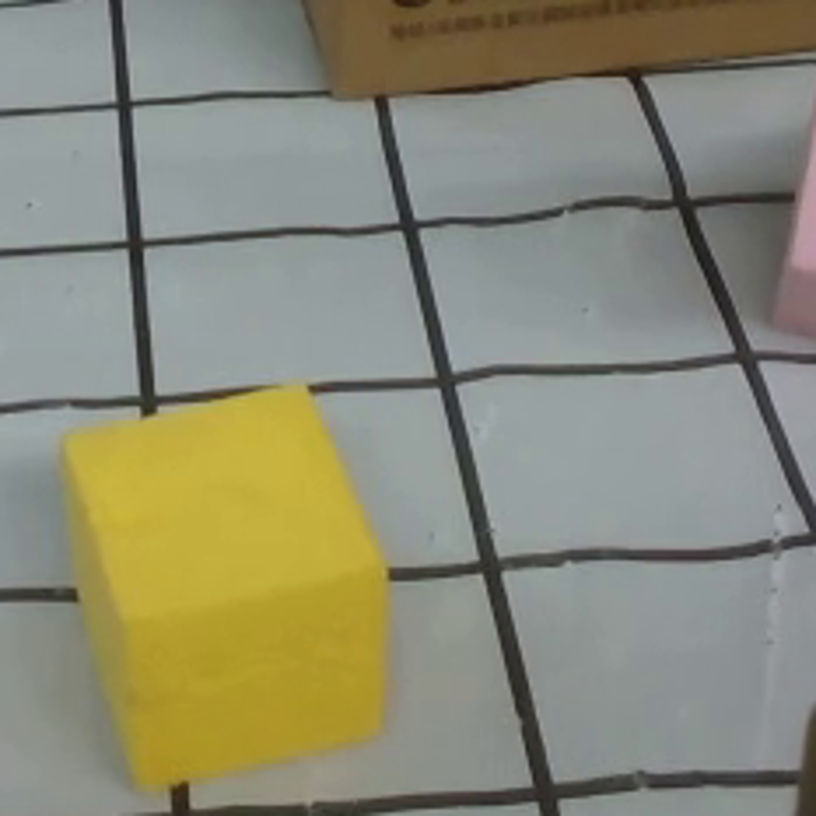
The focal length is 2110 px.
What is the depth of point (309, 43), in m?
0.41
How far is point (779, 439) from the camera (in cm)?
32.7
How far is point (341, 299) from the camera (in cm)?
35.7
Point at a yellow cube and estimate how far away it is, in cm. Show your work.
Position in the image: (229, 558)
Edges: (194, 410), (272, 759)
Size in pixels = √((272 - 194)² + (759 - 410)²) = 358 px
Real size ≈ 4.8 cm
Distance = focal length × real size / size in pixels = 2110 × 4.8 / 358 = 28.3 cm
